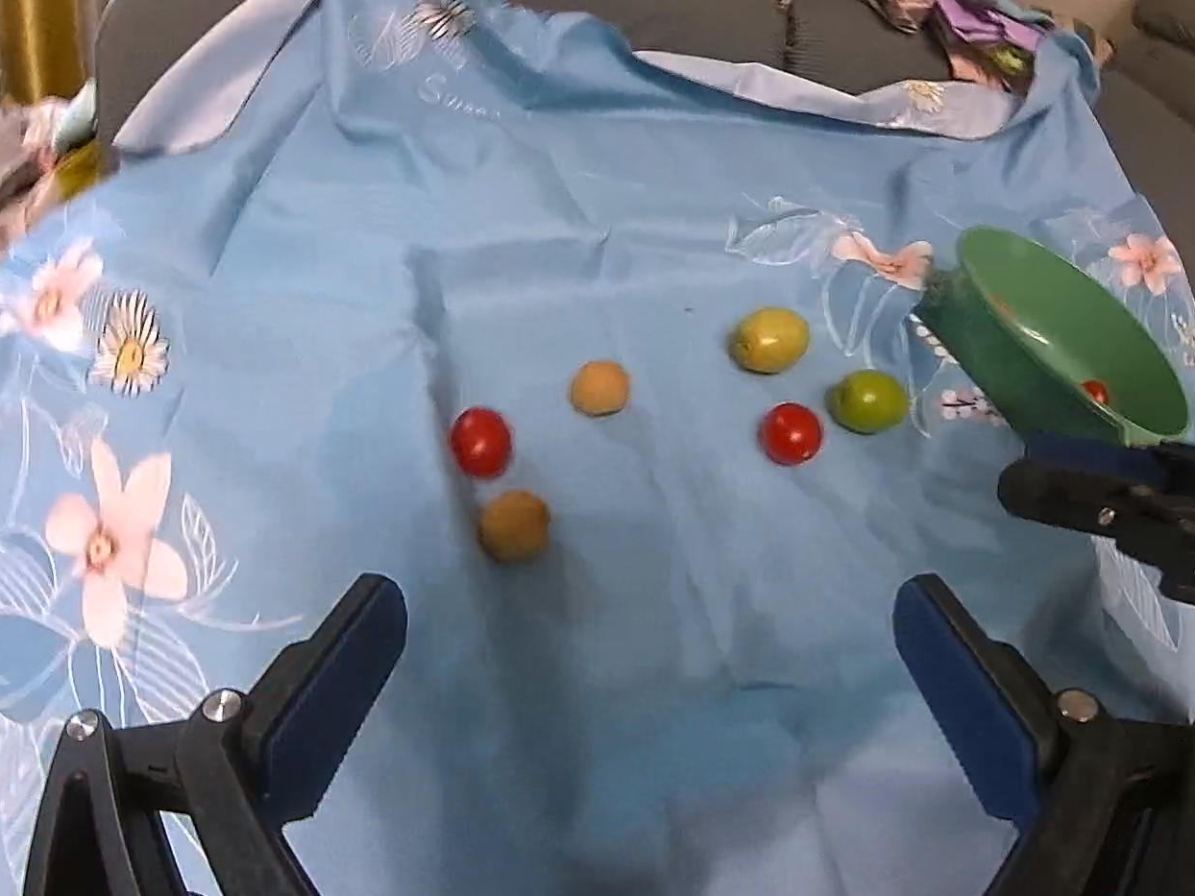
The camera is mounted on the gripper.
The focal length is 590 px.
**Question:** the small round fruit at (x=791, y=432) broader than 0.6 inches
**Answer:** yes

